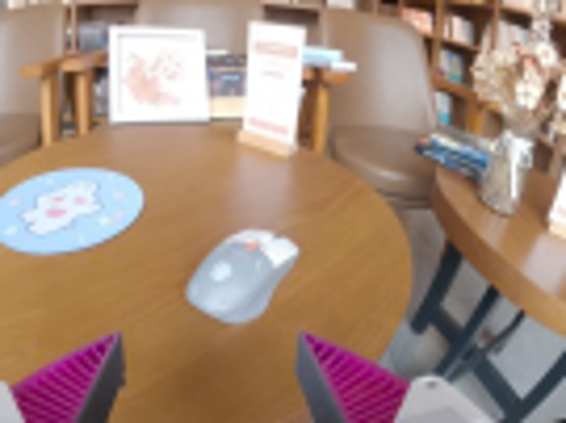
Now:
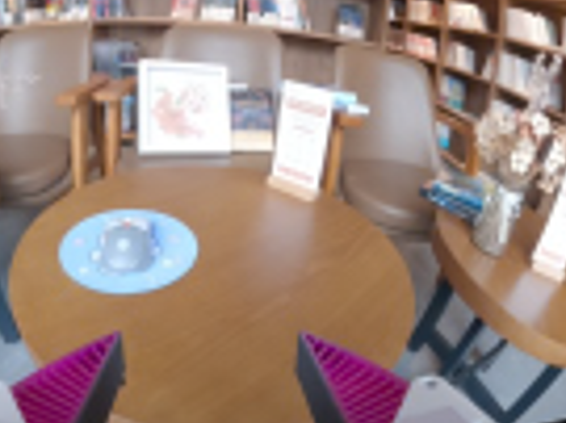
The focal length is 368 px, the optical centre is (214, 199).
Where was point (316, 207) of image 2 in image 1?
[293, 162]
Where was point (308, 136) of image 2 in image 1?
[279, 81]
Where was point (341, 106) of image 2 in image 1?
[324, 62]
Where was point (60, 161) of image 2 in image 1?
[30, 136]
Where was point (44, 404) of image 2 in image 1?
on the gripper
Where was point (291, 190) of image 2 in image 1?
[264, 144]
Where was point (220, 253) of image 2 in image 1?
[170, 209]
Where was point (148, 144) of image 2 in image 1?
[120, 114]
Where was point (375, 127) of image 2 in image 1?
[367, 92]
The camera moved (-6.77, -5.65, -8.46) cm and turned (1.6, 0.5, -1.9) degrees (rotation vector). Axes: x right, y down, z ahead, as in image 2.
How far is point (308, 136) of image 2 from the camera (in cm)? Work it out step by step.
In image 1: (279, 81)
Lens distortion: too large to triangulate
Estimated depth ≈ 66.8 cm
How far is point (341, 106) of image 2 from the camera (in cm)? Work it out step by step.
In image 1: (324, 62)
Lens distortion: too large to triangulate
Estimated depth ≈ 97.9 cm
